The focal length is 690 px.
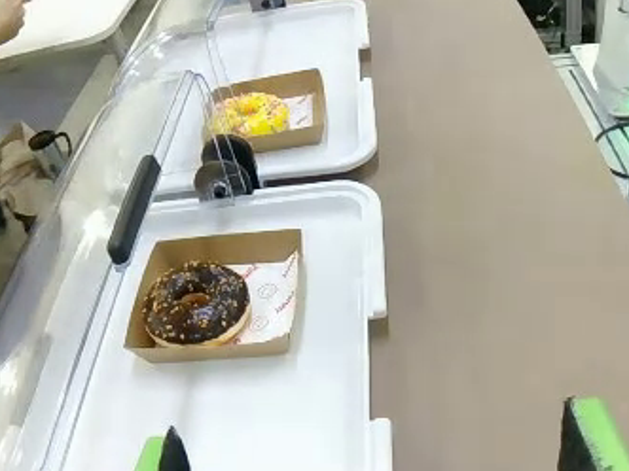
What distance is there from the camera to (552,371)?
0.501m

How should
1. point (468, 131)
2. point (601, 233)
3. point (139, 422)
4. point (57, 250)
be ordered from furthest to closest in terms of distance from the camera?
point (468, 131)
point (601, 233)
point (139, 422)
point (57, 250)

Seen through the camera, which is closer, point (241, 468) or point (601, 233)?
point (241, 468)

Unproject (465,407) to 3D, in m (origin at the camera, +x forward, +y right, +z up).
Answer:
(0.492, 0.112, -0.128)

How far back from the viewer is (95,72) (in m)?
2.909

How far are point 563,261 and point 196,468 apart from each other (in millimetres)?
356

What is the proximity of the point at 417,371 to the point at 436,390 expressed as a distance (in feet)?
0.077

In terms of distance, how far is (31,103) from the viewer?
111.98 inches

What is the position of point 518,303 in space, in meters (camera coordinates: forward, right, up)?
(0.557, 0.171, -0.057)

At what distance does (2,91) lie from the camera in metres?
3.012

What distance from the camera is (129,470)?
485mm

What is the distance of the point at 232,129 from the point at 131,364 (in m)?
0.309

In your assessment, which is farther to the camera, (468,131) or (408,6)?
(408,6)

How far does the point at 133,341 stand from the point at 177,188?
0.221 meters

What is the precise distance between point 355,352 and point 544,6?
2506 millimetres

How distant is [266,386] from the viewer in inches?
20.65

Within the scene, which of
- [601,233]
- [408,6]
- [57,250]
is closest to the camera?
[57,250]

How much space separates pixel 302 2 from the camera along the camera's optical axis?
110.1 centimetres

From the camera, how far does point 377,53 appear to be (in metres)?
0.925

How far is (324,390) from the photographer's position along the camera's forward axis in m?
0.514

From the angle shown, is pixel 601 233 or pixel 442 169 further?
pixel 442 169

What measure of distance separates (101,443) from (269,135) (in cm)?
38.8

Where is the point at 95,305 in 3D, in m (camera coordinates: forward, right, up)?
(0.361, -0.119, -0.038)
